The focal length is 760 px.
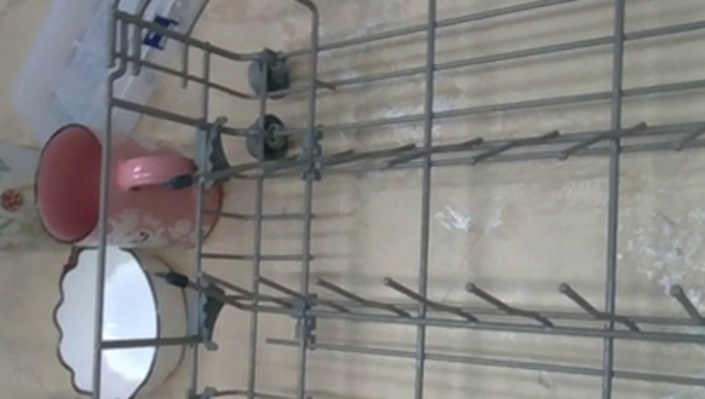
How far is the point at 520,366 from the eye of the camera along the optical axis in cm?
44.8

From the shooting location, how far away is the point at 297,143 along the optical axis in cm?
54.9

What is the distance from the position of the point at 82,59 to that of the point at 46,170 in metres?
0.157

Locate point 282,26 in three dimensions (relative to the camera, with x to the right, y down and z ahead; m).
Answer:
(-0.055, -0.129, 0.586)

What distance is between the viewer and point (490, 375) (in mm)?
462

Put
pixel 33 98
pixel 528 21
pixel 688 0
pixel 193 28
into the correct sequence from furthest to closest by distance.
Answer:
1. pixel 33 98
2. pixel 193 28
3. pixel 528 21
4. pixel 688 0

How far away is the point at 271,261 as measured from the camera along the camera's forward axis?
0.570m

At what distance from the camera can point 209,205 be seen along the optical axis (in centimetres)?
58.1

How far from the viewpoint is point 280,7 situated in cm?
58.9

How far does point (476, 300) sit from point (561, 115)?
0.120 m

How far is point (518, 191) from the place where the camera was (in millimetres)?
465

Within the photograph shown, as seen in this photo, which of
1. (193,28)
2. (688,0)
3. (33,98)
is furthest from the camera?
(33,98)

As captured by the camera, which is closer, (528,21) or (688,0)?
(688,0)

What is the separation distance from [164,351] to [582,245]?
1.079ft

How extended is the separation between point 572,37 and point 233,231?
28.5 centimetres

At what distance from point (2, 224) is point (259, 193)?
0.812 ft

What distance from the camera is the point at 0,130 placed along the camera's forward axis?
801 millimetres

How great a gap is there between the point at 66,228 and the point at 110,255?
112 millimetres

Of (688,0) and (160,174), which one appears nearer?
(688,0)

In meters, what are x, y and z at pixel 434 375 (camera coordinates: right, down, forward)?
(0.052, 0.114, 0.483)

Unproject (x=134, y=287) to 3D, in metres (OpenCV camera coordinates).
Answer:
(-0.190, 0.076, 0.637)

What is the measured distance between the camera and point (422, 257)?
19.12 inches

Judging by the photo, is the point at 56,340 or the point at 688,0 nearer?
the point at 688,0
